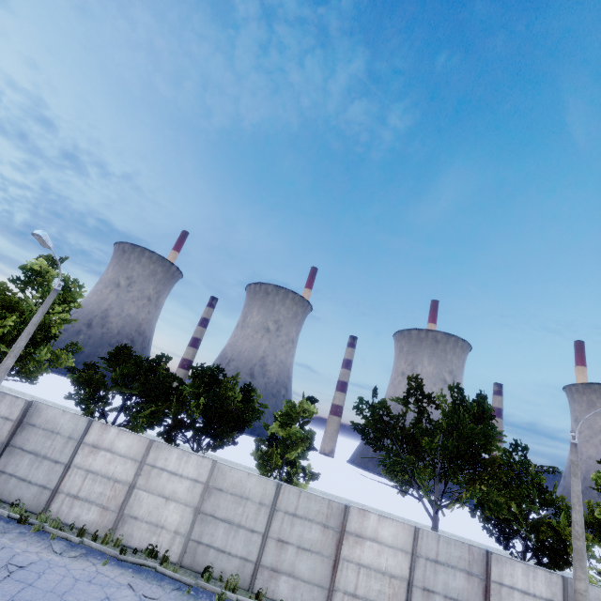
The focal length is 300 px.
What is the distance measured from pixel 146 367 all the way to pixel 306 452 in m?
11.0

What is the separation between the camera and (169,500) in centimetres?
1225

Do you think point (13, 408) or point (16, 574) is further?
point (13, 408)

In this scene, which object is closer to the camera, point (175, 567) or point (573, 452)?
point (175, 567)

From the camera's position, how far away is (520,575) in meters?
11.7

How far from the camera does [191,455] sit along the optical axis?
42.2ft

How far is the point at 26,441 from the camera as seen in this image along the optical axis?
12.9 metres

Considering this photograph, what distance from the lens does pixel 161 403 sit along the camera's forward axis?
17172 millimetres

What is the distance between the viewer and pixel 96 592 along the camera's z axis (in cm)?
892

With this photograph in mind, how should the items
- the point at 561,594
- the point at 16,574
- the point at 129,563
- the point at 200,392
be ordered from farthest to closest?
the point at 200,392
the point at 561,594
the point at 129,563
the point at 16,574

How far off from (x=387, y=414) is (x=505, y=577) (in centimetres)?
774

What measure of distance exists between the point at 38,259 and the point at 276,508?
18.5 m

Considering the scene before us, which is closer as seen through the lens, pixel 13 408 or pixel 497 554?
pixel 497 554

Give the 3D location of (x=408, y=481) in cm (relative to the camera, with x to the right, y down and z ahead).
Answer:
(635, 1068, 1775)

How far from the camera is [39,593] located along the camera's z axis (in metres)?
8.26

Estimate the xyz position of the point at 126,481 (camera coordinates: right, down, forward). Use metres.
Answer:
(-7.22, 7.49, 12.45)

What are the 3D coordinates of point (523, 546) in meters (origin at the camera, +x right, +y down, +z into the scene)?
(12.30, 13.55, 16.58)

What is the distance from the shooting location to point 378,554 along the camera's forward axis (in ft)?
38.8

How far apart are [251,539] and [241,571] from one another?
3.46 feet

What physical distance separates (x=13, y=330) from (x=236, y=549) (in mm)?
15075

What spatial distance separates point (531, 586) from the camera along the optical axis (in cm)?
1158

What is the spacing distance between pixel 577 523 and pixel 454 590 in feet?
17.3

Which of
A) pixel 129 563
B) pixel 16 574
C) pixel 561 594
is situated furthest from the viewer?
pixel 561 594
